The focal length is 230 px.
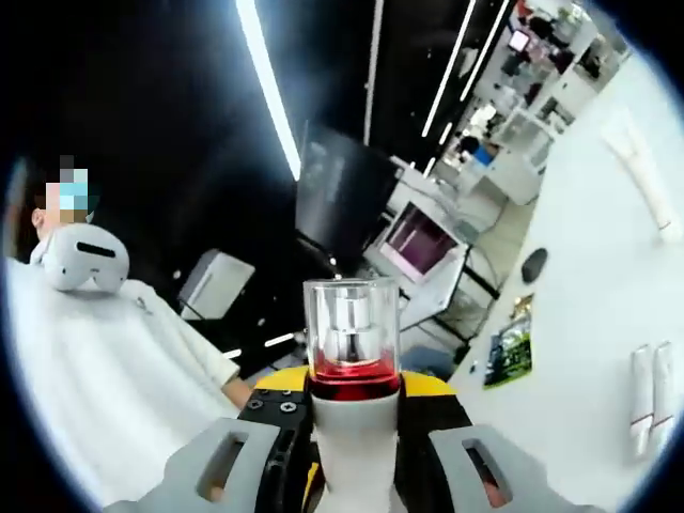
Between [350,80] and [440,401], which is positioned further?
[350,80]

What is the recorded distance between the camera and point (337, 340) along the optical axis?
75 millimetres

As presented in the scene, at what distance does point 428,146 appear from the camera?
415.2cm

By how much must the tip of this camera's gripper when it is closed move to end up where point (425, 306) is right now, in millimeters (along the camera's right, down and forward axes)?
(213, 72, 569)

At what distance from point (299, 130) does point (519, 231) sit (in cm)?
291.7

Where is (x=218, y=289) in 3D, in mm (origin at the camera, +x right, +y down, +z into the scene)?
(-1744, 285, 2485)

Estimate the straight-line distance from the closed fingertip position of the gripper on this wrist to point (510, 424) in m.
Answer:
0.296

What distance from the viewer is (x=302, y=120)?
231.3 cm

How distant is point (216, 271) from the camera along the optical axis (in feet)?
7.766

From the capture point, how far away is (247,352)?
11.833 ft

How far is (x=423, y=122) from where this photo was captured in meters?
3.775

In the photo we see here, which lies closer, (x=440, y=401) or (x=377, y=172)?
(x=440, y=401)

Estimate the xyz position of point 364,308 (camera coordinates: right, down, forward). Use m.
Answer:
(0.003, 0.014, 0.075)

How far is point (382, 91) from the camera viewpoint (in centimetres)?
273.3

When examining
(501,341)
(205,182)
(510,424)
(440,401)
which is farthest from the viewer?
(205,182)

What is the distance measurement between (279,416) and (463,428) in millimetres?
62

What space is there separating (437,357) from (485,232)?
274.8cm

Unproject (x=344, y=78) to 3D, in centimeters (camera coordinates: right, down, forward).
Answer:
(-14.5, -239.1, 213.8)

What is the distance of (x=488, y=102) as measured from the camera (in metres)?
2.627

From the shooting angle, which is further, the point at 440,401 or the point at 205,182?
the point at 205,182

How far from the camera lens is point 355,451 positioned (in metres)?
0.076

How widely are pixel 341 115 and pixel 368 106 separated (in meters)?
0.458

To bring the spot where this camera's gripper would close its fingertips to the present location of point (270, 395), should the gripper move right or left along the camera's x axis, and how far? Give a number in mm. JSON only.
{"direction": "left", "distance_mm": 45}

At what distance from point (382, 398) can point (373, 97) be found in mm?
3726

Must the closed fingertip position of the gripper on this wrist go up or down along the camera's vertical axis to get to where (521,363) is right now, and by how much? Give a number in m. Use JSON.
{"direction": "down", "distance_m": 0.115}

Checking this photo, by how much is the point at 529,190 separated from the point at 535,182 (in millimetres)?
166

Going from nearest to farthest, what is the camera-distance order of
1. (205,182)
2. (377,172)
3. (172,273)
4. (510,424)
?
(510,424) → (377,172) → (205,182) → (172,273)
